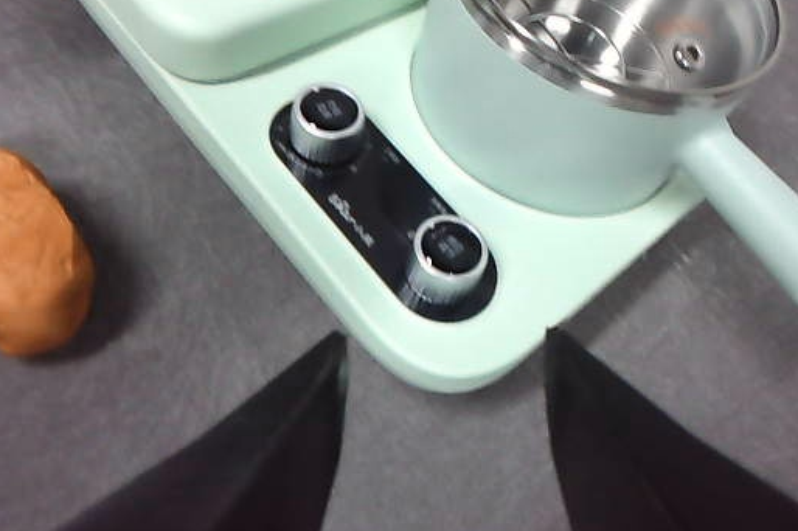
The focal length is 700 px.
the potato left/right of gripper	left
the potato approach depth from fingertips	5.6 inches
